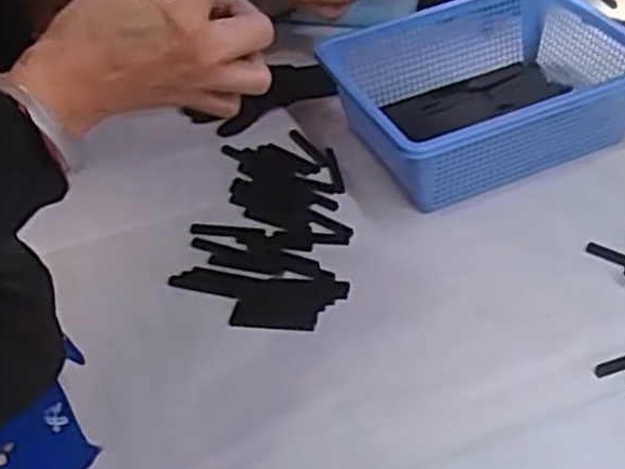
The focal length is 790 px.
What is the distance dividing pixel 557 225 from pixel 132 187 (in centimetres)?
46.7

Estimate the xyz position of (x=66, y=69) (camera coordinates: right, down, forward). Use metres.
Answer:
(-0.122, -0.082, 0.411)

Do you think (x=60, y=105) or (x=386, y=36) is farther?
(x=386, y=36)

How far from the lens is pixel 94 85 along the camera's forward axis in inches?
16.58

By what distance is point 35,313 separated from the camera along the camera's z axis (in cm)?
54.6

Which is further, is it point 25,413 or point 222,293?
point 222,293

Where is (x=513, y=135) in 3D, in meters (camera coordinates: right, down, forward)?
(0.198, -0.097, 0.769)

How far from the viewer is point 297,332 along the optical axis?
0.707 metres

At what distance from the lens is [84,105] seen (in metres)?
0.420

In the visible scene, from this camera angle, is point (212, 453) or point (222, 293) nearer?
point (212, 453)

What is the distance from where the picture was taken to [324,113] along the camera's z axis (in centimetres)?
96.5

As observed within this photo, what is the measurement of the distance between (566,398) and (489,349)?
3.09 inches

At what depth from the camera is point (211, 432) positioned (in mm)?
638

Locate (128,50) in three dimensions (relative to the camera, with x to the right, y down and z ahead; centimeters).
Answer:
(-9.3, -9.4, 41.8)

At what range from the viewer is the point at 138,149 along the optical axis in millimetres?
964

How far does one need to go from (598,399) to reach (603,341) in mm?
62

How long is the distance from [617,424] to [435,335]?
0.553 ft

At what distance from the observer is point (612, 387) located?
613 mm

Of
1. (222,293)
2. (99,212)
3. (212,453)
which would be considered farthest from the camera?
(99,212)

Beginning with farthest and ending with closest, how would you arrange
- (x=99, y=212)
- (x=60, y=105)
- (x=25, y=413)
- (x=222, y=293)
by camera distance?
(x=99, y=212) > (x=222, y=293) > (x=25, y=413) > (x=60, y=105)

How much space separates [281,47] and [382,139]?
43.4 cm

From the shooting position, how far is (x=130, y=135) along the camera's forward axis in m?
0.975

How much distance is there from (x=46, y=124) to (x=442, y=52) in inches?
26.54
